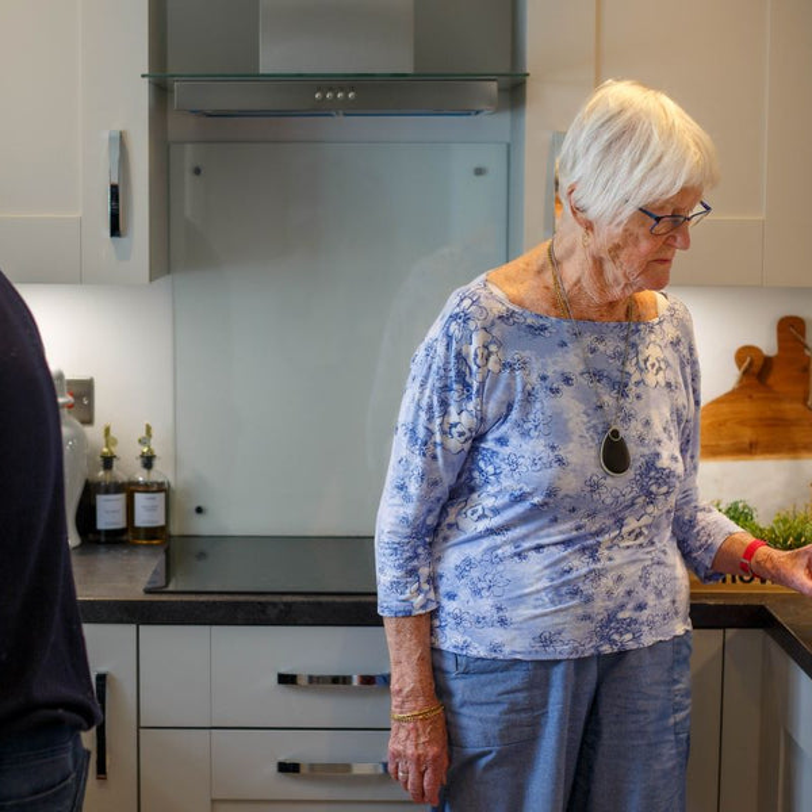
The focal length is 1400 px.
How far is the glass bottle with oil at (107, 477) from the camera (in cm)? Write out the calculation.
Endpoints: (109, 425), (109, 543)
Real size ≈ 23.5 cm
Apparent size = 543 - 425 = 118 px
Depth = focal length * real size / apparent size = 1400 * 23.5 / 118 = 278.8 cm
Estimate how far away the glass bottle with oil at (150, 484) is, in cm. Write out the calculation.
Endpoints: (148, 423), (147, 544)
Real size ≈ 24.1 cm
Apparent size = sqrt((148 - 147)^2 + (544 - 423)^2) = 121 px
Depth = focal length * real size / apparent size = 1400 * 24.1 / 121 = 278.8 cm
